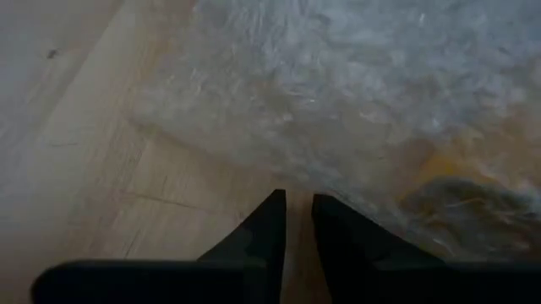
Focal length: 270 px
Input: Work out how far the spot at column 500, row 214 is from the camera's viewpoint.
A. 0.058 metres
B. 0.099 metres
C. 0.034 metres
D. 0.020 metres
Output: B
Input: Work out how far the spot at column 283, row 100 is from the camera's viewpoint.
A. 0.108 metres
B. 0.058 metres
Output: A
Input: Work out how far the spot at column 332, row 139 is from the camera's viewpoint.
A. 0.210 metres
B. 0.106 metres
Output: B
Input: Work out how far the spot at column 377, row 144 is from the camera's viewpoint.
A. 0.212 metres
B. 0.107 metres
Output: B
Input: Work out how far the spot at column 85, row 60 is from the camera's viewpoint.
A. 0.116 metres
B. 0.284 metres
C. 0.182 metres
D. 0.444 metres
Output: A
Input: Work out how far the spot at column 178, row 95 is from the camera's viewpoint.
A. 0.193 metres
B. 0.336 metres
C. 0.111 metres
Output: C
